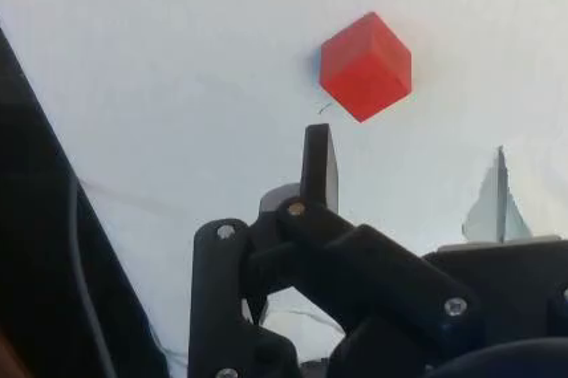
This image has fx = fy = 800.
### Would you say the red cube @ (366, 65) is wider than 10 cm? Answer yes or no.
No.

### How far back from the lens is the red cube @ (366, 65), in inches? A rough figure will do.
Approx. 23 in.

